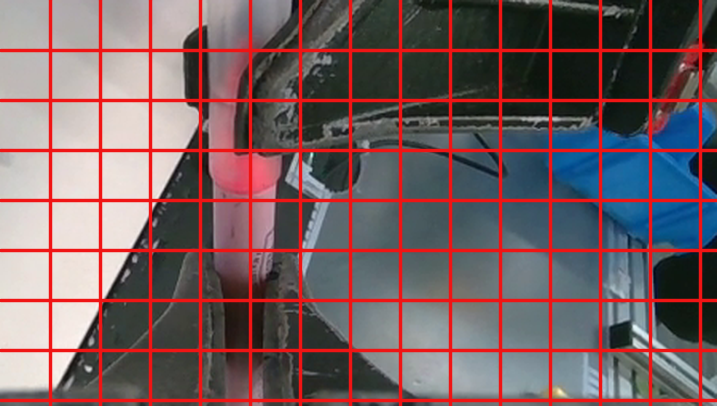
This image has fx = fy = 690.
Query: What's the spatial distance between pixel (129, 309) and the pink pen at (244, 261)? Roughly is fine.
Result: 35 cm
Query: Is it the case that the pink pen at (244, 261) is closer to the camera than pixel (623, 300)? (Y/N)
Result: Y
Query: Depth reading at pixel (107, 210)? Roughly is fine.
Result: 46 cm
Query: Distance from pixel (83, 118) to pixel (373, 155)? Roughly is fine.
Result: 29 cm
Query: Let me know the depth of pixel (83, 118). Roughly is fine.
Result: 48 cm
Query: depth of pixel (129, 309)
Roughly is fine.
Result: 44 cm
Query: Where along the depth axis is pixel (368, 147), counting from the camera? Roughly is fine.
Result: 66 cm
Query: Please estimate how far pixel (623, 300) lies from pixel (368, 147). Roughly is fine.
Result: 39 cm
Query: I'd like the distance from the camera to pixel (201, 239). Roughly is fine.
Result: 50 cm
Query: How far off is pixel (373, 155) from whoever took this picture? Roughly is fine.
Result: 67 cm
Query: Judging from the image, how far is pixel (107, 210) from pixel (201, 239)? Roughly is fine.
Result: 7 cm
